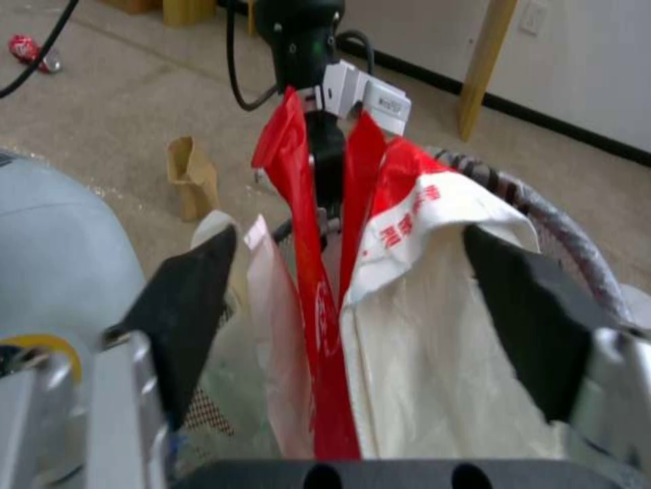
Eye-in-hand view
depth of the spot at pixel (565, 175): 134 cm
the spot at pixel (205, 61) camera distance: 133 cm
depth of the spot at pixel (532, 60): 157 cm
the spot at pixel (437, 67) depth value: 170 cm
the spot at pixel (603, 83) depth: 153 cm
